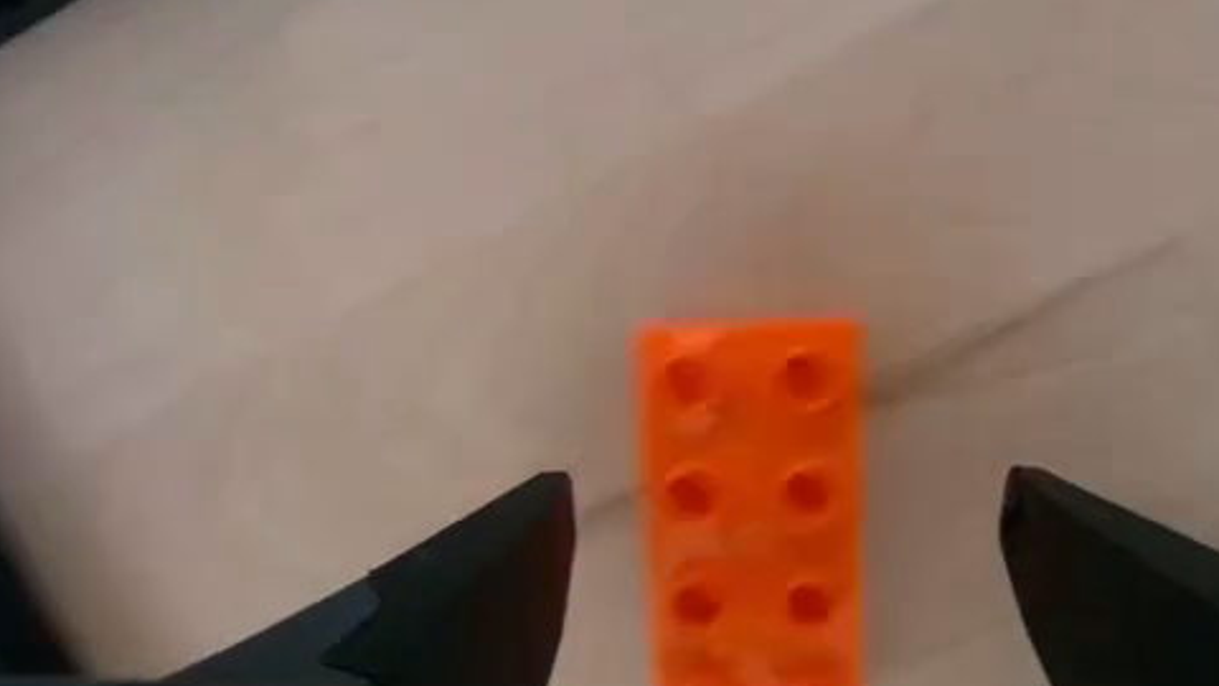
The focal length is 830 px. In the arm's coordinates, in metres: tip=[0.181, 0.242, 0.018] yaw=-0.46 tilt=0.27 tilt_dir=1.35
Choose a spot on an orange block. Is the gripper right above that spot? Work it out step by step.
Orange block: at (752, 529)
Spot straight below the gripper: (787, 504)
Error right in the image: about -0.005 m
Error up in the image: about -0.004 m
Image right, in the arm's axes = (cos(yaw), sin(yaw)) = (cos(-0.46), sin(-0.46)) = (0.896, -0.444)
Image up, in the arm's axes = (-sin(yaw), cos(yaw)) = (0.444, 0.896)
Move = error right * image right + error up * image up = -0.005 * (0.896, -0.444) + (-0.004) * (0.444, 0.896) = (-0.006, -0.001) m
Target = tip + move = (0.181, 0.242) + (-0.006, -0.001) = (0.175, 0.241) m
Distance to move = sqrt((-0.006)^2 + (-0.001)^2) = 0.006 m
Lined up (within 0.02 m)? 0.006 < 0.02, so yes
